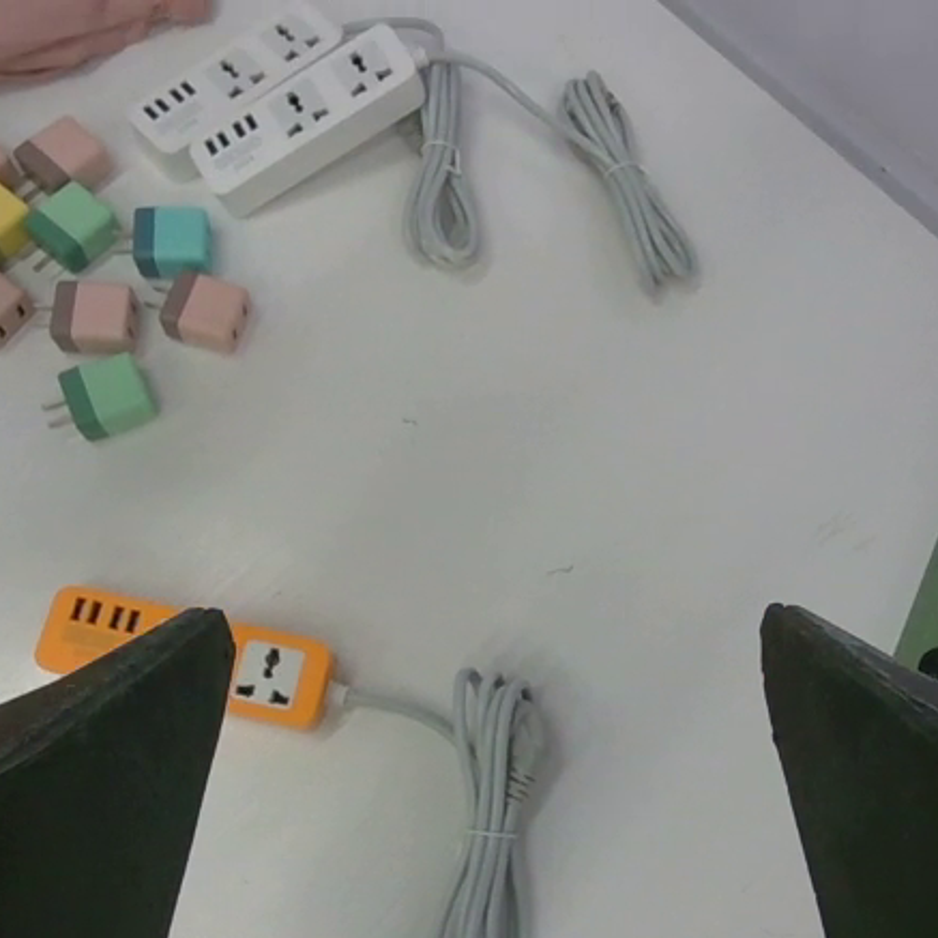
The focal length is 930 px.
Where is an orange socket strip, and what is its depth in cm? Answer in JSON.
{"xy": [97, 621], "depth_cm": 51.4}
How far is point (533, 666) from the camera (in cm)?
56.0
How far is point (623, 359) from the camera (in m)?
0.630
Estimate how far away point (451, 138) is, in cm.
63.5
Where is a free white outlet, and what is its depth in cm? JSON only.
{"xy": [286, 134], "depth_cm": 60.7}
